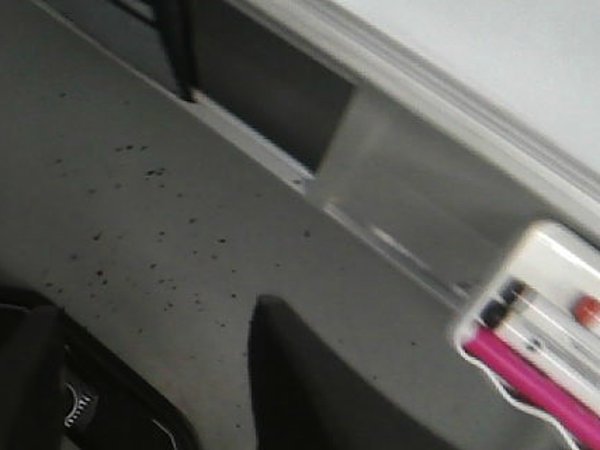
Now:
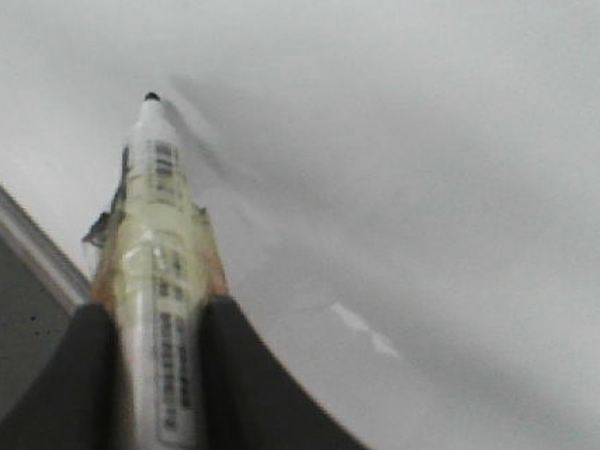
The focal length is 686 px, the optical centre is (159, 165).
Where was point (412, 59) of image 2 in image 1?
out of view
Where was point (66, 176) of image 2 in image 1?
out of view
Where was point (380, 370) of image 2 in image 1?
out of view
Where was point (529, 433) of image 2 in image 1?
out of view
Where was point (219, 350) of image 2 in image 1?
on the gripper
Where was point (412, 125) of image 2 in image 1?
out of view
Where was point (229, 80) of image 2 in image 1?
out of view
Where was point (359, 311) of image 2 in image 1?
out of view
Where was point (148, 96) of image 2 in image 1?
out of view
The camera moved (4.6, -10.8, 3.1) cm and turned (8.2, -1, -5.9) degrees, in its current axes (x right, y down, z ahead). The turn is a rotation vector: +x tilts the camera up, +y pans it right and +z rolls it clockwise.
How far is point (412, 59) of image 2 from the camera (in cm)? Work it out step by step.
Same point in image 1: out of view, so can't triangulate
Depth by eye ~ 13.9 cm
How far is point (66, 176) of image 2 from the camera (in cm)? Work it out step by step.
Same point in image 1: out of view, so can't triangulate
Depth by eye ~ 23.6 cm
